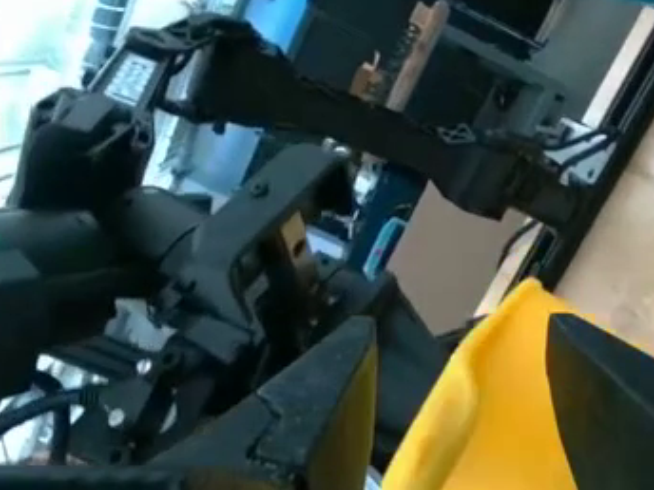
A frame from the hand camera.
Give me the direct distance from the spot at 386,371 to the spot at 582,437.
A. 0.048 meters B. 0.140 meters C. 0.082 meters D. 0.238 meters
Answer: B. 0.140 meters
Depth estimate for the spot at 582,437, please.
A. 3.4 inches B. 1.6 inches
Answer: A. 3.4 inches
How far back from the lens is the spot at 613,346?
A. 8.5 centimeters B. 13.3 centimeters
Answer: A. 8.5 centimeters
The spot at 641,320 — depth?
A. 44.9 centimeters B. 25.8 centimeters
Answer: A. 44.9 centimeters
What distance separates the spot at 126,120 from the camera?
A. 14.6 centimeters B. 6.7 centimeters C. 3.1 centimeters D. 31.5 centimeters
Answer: D. 31.5 centimeters
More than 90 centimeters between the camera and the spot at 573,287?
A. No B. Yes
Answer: A. No
